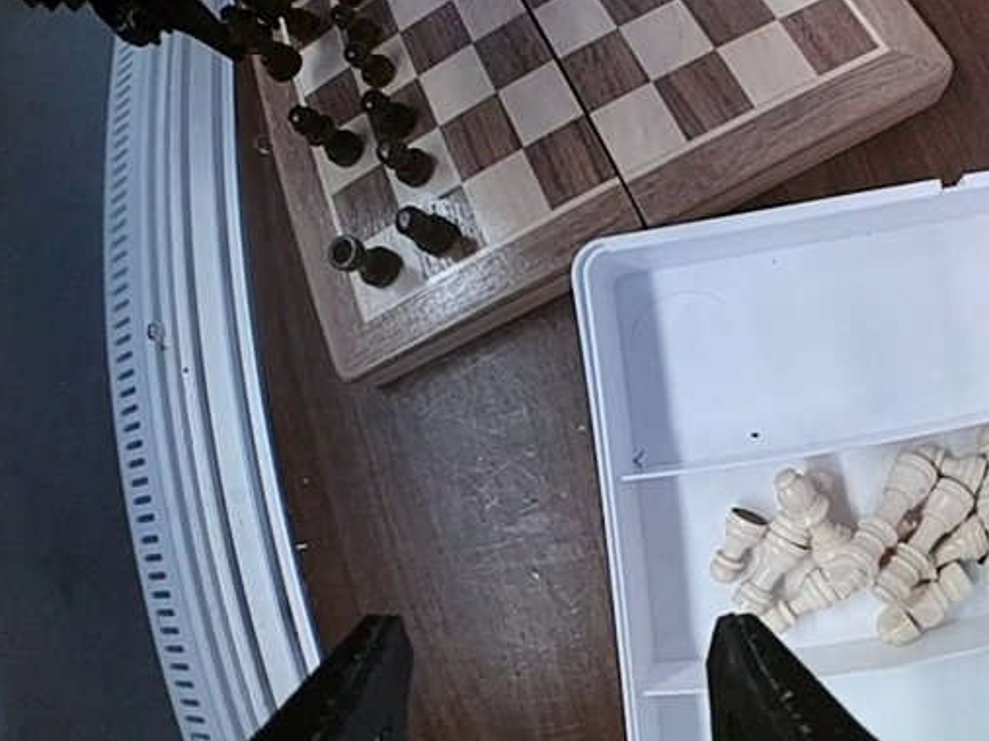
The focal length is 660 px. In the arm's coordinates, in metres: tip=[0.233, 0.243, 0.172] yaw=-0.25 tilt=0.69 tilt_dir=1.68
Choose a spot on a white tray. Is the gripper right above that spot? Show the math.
White tray: at (839, 332)
Going straight down, the gripper lands at: (674, 527)
Error right in the picture ≈ 0.068 m
Error up in the picture ≈ 0.071 m
Picture right, in the arm's axes = (cos(yaw), sin(yaw)) = (cos(-0.25), sin(-0.25)) = (0.969, -0.247)
Picture up, in the arm's axes = (-sin(yaw), cos(yaw)) = (0.247, 0.969)
Move = error right × picture right + error up × picture up = 0.068 × (0.969, -0.247) + 0.071 × (0.247, 0.969) = (0.083, 0.052) m
Target = tip + move = (0.233, 0.243) + (0.083, 0.052) = (0.316, 0.295) m
Length of the move = √(0.083² + 0.052²) = 0.098 m
Lined up (within 0.02 m)? 0.098 ≥ 0.02, so no
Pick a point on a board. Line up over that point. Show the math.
Board: at (636, 30)
Going straight down, the gripper lands at: (674, 527)
Error right in the picture ≈ 0.000 m
Error up in the picture ≈ 0.198 m
Picture right, in the arm's axes = (cos(yaw), sin(yaw)) = (cos(-0.25), sin(-0.25)) = (0.969, -0.247)
Picture up, in the arm's axes = (-sin(yaw), cos(yaw)) = (0.247, 0.969)
Move = error right × picture right + error up × picture up = 0.000 × (0.969, -0.247) + 0.198 × (0.247, 0.969) = (0.049, 0.192) m
Target = tip + move = (0.233, 0.243) + (0.049, 0.192) = (0.282, 0.435) m
Length of the move = √(0.049² + 0.192²) = 0.198 m
Lined up to begin with (within 0.02 m)? 0.198 ≥ 0.02, so no
